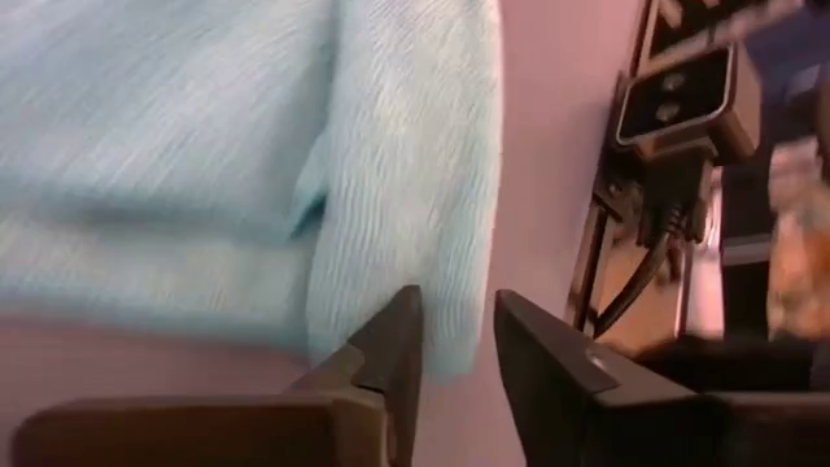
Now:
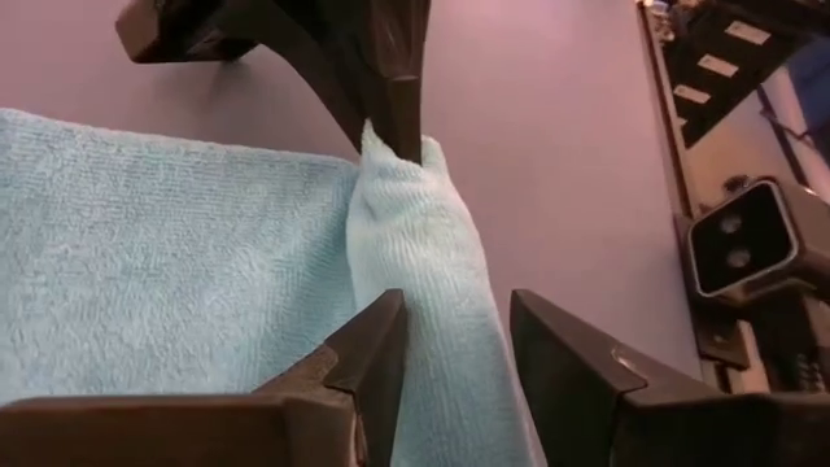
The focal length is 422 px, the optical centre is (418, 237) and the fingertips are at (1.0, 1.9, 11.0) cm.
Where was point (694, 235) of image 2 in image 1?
[634, 88]
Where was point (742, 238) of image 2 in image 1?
[678, 94]
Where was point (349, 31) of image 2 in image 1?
out of view
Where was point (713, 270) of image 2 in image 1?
[638, 118]
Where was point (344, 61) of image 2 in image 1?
out of view
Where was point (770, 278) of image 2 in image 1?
[685, 134]
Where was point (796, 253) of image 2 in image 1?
[722, 110]
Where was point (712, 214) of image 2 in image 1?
[660, 72]
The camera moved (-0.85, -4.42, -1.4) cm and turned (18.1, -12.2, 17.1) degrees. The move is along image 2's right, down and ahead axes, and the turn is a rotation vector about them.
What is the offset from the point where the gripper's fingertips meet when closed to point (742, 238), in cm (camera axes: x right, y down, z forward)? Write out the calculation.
Match in image 1: (678, 94)
Lens distortion: small
Corrected for the turn = (678, 94) rotated by (-18.1, 12.2, -17.1) degrees = (749, 133)
Shift in y = 133 - 238 = -105 px
Pixels from centre = 133 - 237 = -104 px
Depth = (focal length * move down - pixels from centre * move ahead) / shift = (422 * (-4.42) - (-104) * (-1.4)) / (-105) = (-1865.24 - 145.6) / (-105) = -2010.84 / (-105) = 19.2 cm
Right of the camera: about 15.0 cm
Down from the camera: about 0.0 cm
From the fingertips = (right, down, depth) - fingertips = (15.0, 0.0, 19.2) - (1.0, 1.9, 11.0) = (14.0, -1.9, 8.2) cm
Would closing now pinch that exact spot? no
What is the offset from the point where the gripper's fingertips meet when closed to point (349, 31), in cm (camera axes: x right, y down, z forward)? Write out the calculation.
Match in image 1: out of view, so can't triangulate
Estimated depth: about 14.5 cm
Right of the camera = (x - centre x) * depth / focal length = (349 - 418) * 14.5 / 422 = -2.4 cm
Down from the camera = (y - centre y) * depth / focal length = (31 - 237) * 14.5 / 422 = -7.1 cm
From the fingertips = (right, down, depth) - fingertips = (-2.4, -7.1, 14.5) - (1.0, 1.9, 11.0) = (-3.4, -9.0, 3.5) cm
Would closing now pinch that exact spot? no
